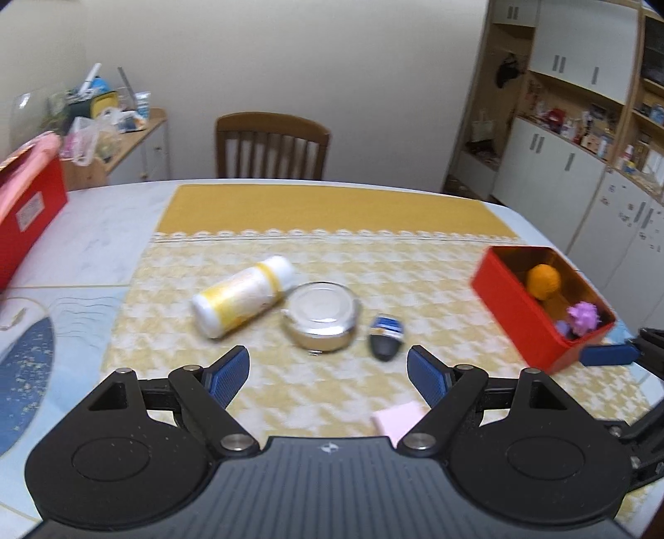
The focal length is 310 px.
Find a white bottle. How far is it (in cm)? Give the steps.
Position in the image: (245, 294)
Edge pixels: (233, 275), (255, 315)
Size in the image = sqrt((255 - 233)^2 + (315 - 275)^2) = 46 px
Physical size: about 4.4 cm
Distance = focal length * physical size / size in the image = 310 * 4.4 / 46 = 29.7 cm
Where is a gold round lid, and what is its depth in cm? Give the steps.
Position in the image: (321, 313)
Edge pixels: (284, 308), (356, 324)
Size in the image = sqrt((356 - 284)^2 + (324 - 308)^2) = 74 px
Physical size: about 7.2 cm
Distance = focal length * physical size / size in the image = 310 * 7.2 / 74 = 30.2 cm
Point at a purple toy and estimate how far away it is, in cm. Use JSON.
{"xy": [584, 319], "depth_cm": 32.6}
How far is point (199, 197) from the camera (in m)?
0.500
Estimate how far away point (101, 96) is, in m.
0.624
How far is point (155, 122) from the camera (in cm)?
85.7
